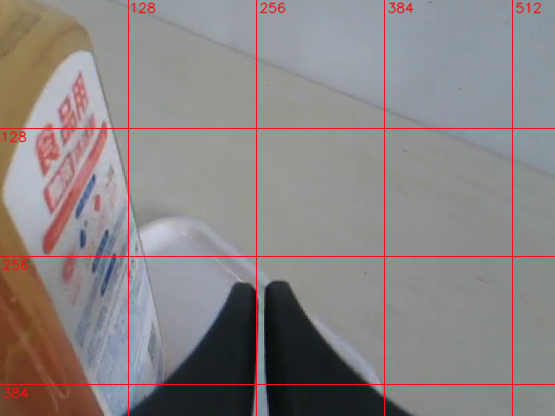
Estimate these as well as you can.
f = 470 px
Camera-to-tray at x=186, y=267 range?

31.9 centimeters.

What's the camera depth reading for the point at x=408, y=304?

31.1 centimeters.

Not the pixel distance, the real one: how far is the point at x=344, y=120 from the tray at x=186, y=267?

24.4 centimeters.

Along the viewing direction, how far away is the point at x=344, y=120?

48.0 centimeters.

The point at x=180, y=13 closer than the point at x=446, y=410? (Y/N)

N.

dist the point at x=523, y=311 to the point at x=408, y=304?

7.4 centimeters.

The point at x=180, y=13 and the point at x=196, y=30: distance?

3.1 centimeters.

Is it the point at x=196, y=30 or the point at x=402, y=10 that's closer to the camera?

The point at x=402, y=10.

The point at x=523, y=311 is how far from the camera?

31.4 centimeters.

